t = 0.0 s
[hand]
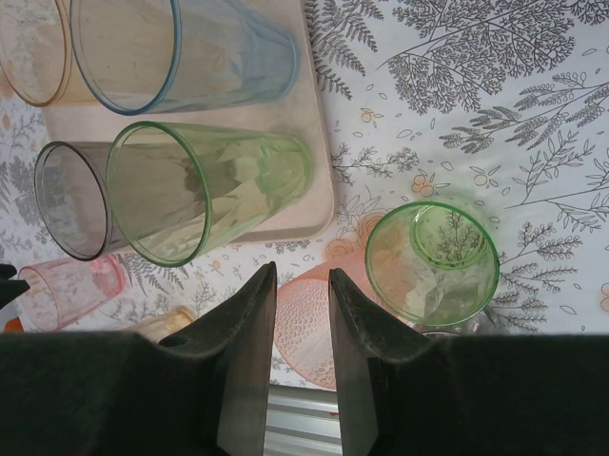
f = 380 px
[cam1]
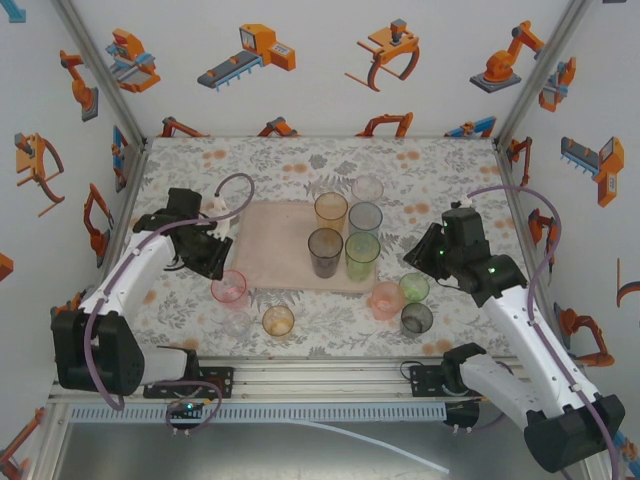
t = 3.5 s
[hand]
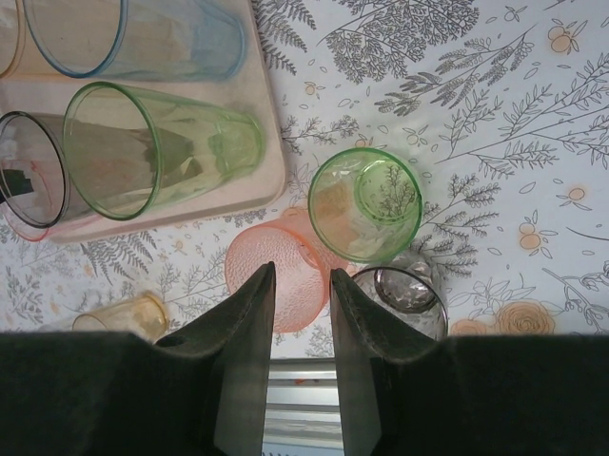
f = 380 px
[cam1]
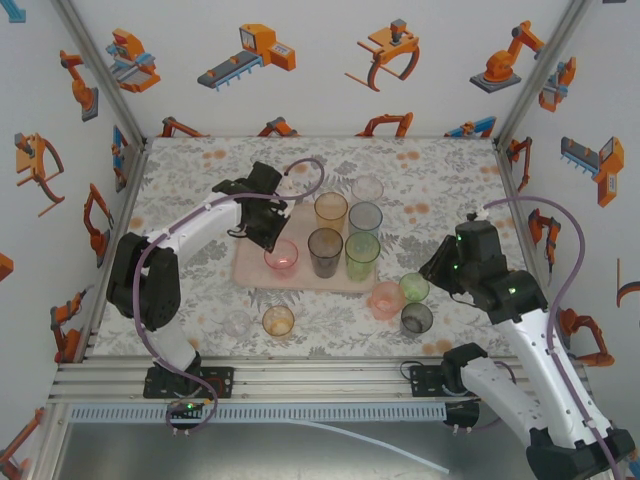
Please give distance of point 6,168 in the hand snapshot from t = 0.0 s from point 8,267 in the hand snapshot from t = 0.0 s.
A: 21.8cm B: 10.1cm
A
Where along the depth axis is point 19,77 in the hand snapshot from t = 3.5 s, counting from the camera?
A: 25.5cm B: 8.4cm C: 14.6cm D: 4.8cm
A
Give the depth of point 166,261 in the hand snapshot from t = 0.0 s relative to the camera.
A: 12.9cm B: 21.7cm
B
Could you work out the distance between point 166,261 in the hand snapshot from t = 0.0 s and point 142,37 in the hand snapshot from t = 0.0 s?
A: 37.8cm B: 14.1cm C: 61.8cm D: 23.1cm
B
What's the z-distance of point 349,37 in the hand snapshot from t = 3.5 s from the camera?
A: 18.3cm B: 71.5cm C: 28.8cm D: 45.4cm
C
